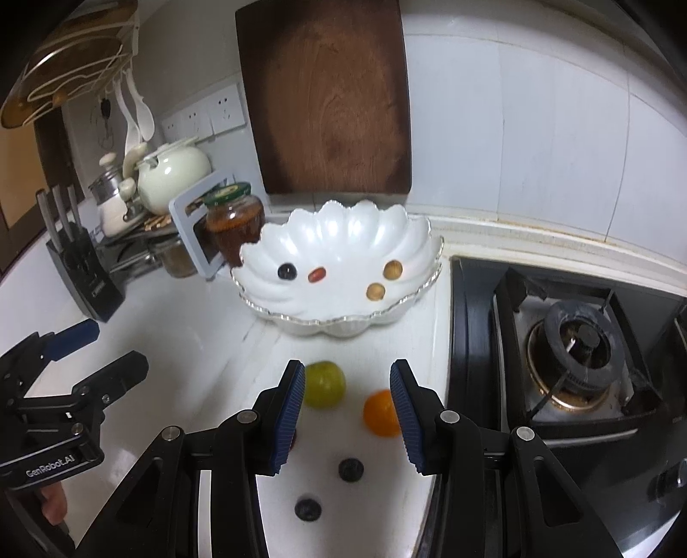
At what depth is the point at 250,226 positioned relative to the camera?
0.388 m

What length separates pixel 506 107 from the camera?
0.862 feet

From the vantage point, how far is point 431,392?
9.0 centimetres

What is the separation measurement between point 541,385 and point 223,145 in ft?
2.124

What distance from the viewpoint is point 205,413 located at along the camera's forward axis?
24.9 centimetres

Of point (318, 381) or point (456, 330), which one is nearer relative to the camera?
point (318, 381)

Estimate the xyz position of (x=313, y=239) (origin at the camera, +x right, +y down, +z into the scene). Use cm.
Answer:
(-5.8, -9.6, 44.5)

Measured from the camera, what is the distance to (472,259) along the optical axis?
0.387 m

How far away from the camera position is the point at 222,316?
36.7 centimetres

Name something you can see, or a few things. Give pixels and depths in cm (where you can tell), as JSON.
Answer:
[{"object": "gas stove", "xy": [575, 356]}, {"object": "green fruit", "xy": [326, 382], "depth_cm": 22.6}, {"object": "white scalloped bowl", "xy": [343, 326], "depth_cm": 25.0}]

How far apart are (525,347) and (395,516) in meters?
0.225

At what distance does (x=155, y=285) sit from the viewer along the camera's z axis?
0.472 meters

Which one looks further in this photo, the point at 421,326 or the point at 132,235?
the point at 132,235

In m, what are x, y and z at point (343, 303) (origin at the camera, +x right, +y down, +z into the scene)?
(-0.005, 0.011, 0.346)

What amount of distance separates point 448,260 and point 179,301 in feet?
1.555

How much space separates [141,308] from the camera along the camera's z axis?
0.418 m

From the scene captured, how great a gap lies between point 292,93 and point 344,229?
254mm
